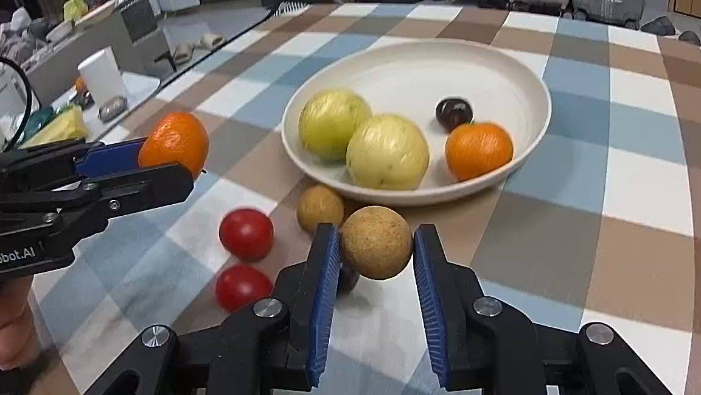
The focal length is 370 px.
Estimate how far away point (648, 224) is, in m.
0.171
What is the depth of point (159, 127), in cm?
15.9
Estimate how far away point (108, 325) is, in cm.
17.5
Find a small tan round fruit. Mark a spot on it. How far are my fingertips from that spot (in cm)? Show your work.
Where the fingertips would meet: at (378, 249), depth ~ 12.9 cm
Small tan round fruit: at (376, 243), depth ~ 11.6 cm
Forward = object depth - fingertip depth = 11.6 - 12.9 = -1.3 cm
Right of the fingertips ~ -0.1 cm
Down from the fingertips ~ -0.5 cm
Total distance = sqrt(forward**2 + right**2 + down**2) = sqrt((-1.3)**2 + (-0.1)**2 + (-0.5)**2) = 1.4 cm
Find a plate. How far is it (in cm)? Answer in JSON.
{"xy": [533, 89], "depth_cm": 25.9}
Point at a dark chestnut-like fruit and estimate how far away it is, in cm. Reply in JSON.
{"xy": [454, 113], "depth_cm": 24.8}
